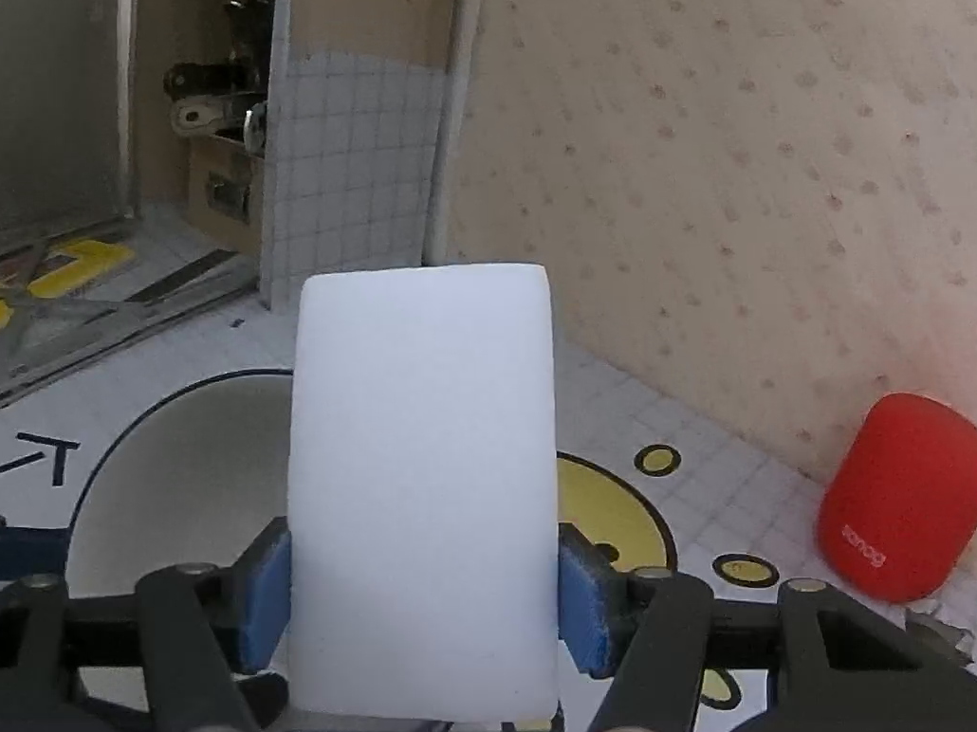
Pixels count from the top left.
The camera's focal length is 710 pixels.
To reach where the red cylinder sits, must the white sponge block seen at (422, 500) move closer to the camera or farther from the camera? farther
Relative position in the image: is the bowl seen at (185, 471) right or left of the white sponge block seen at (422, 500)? left
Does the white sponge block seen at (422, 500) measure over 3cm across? yes
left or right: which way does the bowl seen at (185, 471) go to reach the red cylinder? right
